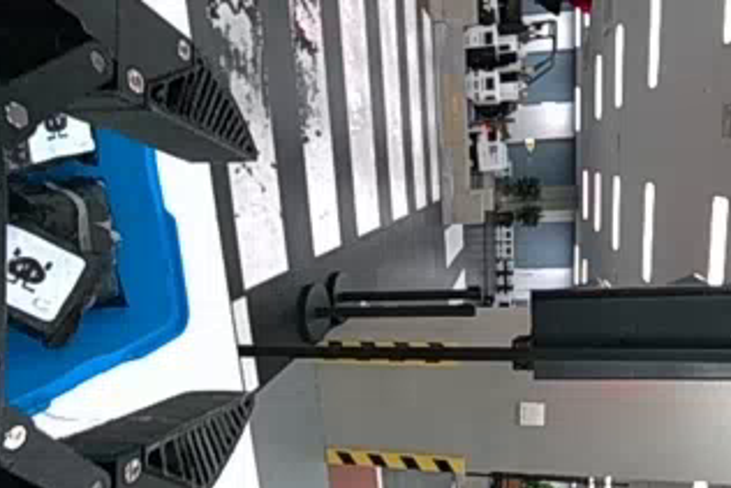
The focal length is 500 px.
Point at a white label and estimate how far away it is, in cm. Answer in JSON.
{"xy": [45, 269], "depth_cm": 38.2}
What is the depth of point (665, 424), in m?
2.438
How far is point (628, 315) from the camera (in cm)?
171.2
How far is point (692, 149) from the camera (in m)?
4.650
